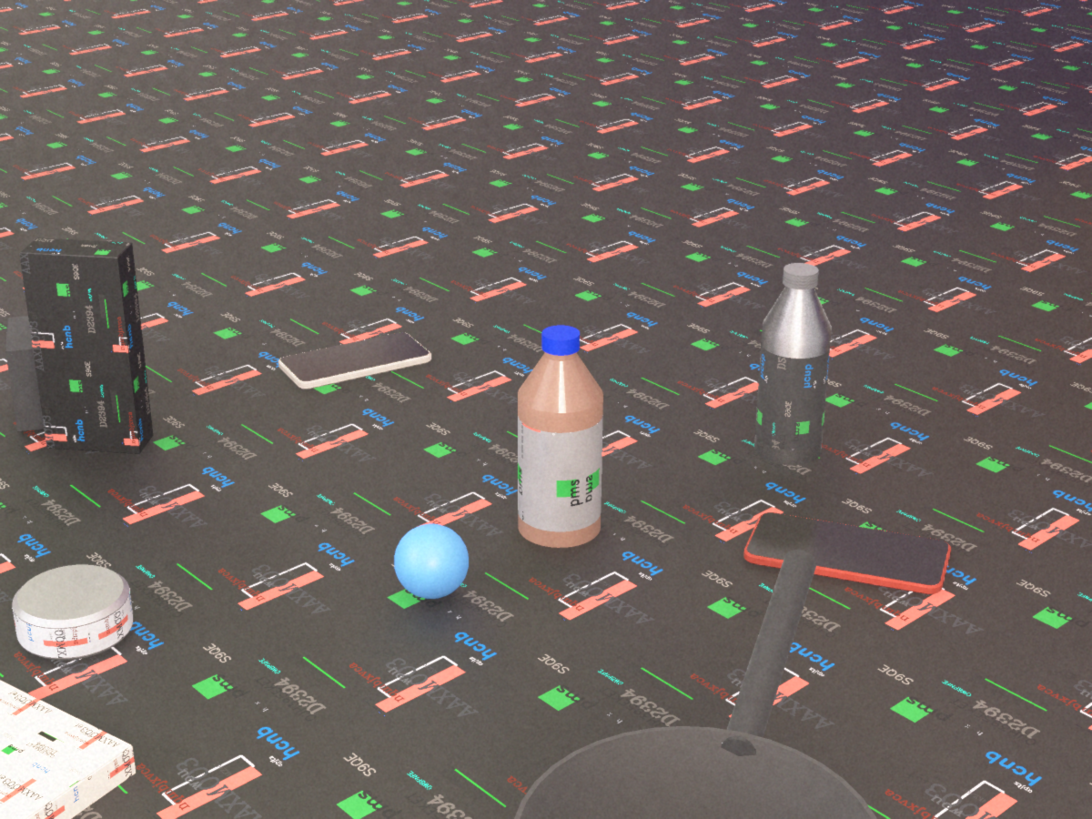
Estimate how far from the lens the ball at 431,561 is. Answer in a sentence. Relative to the camera, the ball at 431,561 sits at a depth of 1.30 m.
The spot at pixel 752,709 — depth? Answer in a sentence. In camera coordinates, the spot at pixel 752,709 has a depth of 1.01 m.
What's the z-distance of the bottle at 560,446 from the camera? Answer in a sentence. Looking through the camera, the bottle at 560,446 is about 1.37 m away.
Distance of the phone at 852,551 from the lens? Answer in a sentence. The depth at the phone at 852,551 is 1.39 m.
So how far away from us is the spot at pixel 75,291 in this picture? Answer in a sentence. The distance between the lens and the spot at pixel 75,291 is 1.49 m.
